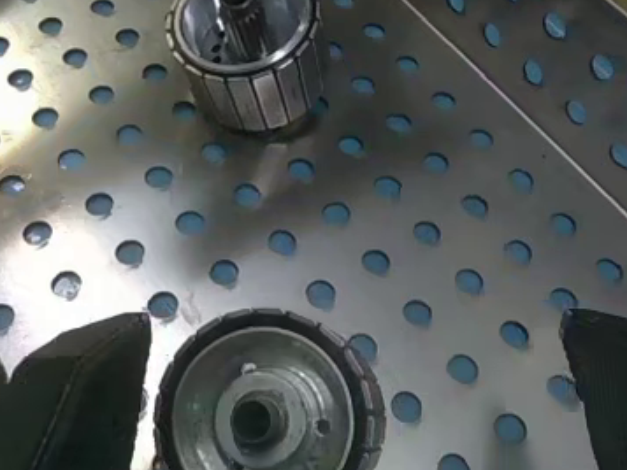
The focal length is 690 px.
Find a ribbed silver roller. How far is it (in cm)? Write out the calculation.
Pixel: (243, 30)
Endpoints: (179, 62), (322, 34)
Size in pixels = √((322 - 179)² + (62 - 34)²) = 146 px
Physical size ≈ 3.2 cm
Depth = focal length × physical size / size in pixels = 690 × 3.2 / 146 = 15.1 cm
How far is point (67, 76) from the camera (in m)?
0.170
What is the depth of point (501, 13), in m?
0.165
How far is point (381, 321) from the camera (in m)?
0.141
